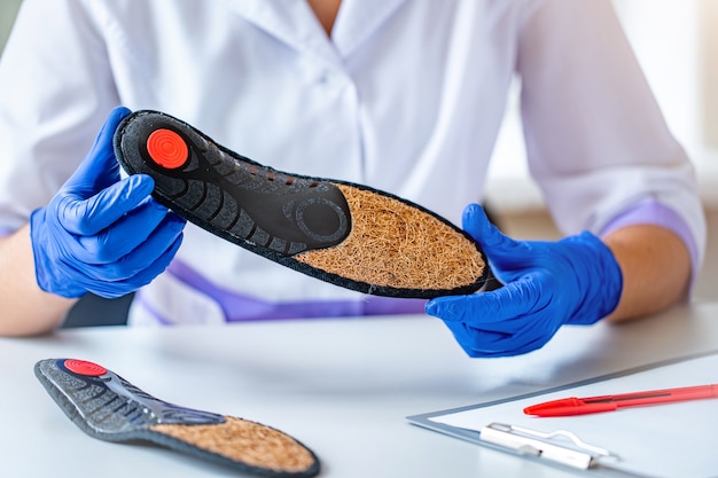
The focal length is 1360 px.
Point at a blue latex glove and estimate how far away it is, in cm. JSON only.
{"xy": [529, 291], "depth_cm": 94.8}
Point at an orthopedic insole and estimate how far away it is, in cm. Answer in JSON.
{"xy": [301, 213], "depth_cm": 87.5}
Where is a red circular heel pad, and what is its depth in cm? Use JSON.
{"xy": [84, 368], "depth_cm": 87.0}
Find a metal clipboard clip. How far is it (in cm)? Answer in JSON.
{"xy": [546, 445], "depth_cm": 77.3}
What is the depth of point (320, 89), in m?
1.165
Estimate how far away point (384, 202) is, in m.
0.896
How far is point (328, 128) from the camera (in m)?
1.170
